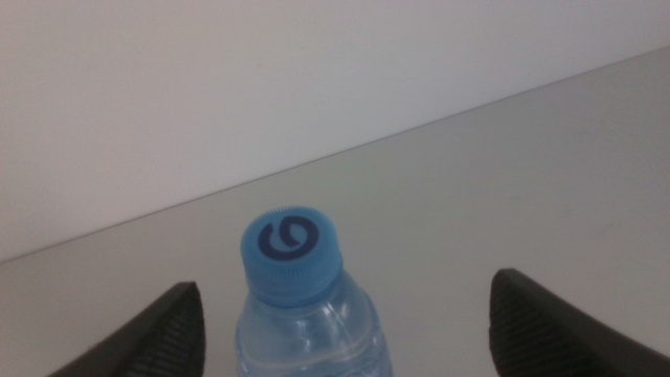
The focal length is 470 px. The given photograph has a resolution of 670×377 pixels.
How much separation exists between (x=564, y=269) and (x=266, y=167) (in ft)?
0.864

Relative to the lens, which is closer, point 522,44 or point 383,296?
point 383,296

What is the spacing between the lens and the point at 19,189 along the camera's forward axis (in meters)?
0.362

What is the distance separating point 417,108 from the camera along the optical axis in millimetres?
471

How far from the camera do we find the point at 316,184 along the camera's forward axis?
16.62 inches

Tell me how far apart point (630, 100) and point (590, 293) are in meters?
0.272

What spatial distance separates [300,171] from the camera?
43.8 cm

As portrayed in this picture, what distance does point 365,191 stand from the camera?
40.9 cm

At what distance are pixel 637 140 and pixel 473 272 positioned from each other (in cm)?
22.8

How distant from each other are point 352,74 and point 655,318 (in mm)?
287

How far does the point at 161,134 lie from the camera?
1.249 ft

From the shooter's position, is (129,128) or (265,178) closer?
(129,128)

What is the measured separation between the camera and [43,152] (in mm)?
352

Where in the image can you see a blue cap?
(293, 251)

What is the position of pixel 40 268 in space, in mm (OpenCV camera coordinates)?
(-235, 61, 373)

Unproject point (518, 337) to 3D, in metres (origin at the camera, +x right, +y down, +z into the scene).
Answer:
(0.038, 0.032, 0.102)

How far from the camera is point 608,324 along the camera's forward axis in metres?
0.295
